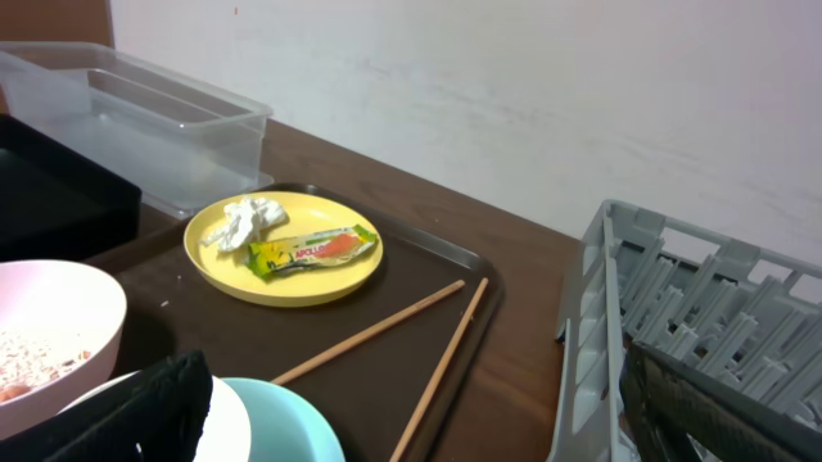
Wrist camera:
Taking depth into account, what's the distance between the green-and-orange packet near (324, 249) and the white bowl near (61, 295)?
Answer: 20.9 centimetres
